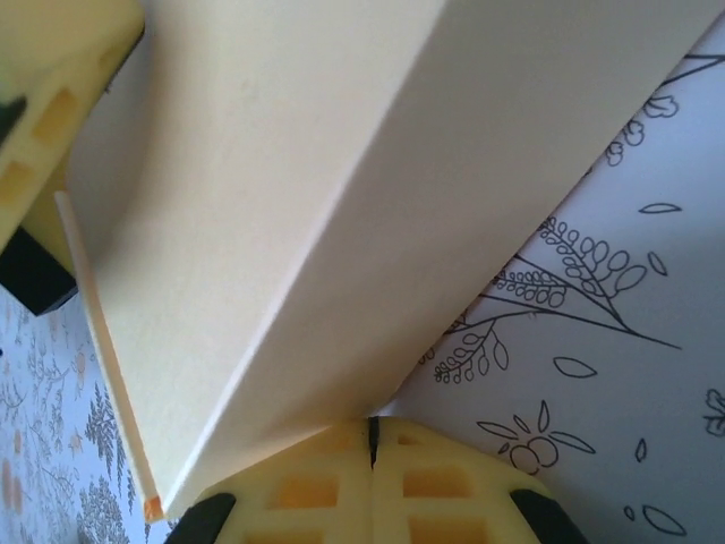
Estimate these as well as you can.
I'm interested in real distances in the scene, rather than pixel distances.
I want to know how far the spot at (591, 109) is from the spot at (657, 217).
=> Around 1.9cm, point to point.
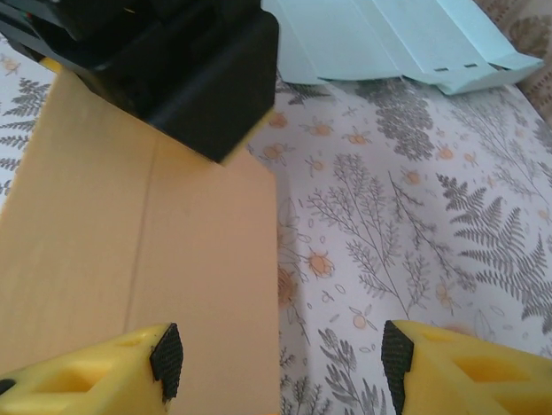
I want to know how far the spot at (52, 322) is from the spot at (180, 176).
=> Around 7.7cm, point to point.
